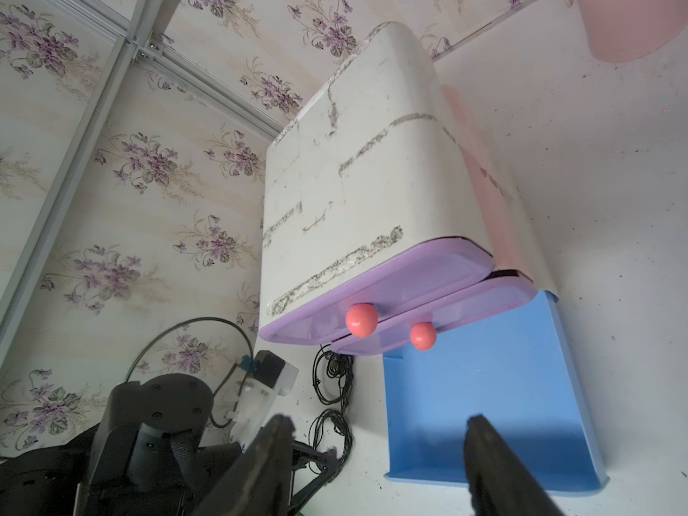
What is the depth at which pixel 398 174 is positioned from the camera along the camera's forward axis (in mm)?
188

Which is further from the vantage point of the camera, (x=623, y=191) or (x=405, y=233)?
(x=623, y=191)

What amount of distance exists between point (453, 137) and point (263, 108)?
2.331 feet

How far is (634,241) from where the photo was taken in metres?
0.267

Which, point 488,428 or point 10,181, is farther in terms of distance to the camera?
point 10,181

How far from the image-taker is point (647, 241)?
0.852 ft

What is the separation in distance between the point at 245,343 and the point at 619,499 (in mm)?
714

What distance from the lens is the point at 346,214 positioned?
0.216 m

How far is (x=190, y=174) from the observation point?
74.4cm

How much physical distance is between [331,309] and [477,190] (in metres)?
0.133

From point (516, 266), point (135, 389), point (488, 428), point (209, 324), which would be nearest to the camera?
point (488, 428)

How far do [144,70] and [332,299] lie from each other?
754 millimetres

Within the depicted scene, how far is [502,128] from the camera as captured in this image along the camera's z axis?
40.2cm

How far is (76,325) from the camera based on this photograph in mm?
602

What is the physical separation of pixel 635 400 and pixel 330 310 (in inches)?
10.22

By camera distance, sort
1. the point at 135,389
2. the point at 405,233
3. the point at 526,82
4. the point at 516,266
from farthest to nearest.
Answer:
the point at 526,82, the point at 135,389, the point at 516,266, the point at 405,233

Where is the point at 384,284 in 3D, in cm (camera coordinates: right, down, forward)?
(2.6, 1.5, 19.5)

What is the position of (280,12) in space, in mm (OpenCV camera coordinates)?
(-112, -418, 581)

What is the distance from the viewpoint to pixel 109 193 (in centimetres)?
64.8

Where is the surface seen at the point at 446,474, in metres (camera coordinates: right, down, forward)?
(0.103, 0.200, 0.307)

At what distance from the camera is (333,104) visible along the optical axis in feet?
0.873

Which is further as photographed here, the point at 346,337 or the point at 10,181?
the point at 10,181

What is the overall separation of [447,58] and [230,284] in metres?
0.637
